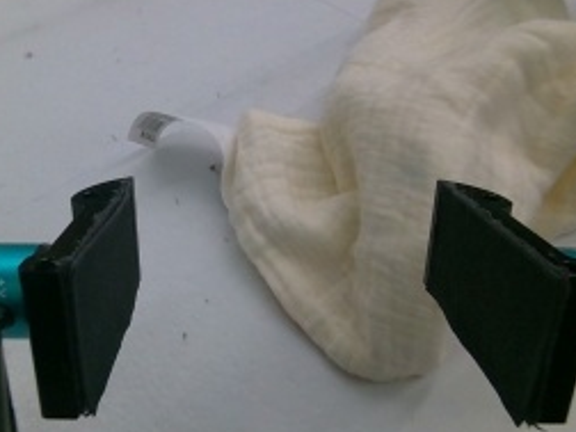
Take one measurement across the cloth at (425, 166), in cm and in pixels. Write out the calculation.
Physical size ≈ 16.4 cm
Edges: (282, 306), (573, 24)
Size in pixels = √((573 − 282)² + (306 − 24)²) = 405 px
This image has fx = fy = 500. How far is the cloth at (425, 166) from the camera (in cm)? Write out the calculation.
Distance = focal length × physical size / size in pixels = 500 × 16.4 / 405 = 20.2 cm
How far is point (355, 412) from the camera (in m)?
0.172
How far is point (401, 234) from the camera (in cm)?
17.7
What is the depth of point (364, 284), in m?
0.180
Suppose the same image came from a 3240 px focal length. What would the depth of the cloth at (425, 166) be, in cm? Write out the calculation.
Distance = focal length × physical size / size in pixels = 3240 × 16.4 / 405 = 131.2 cm
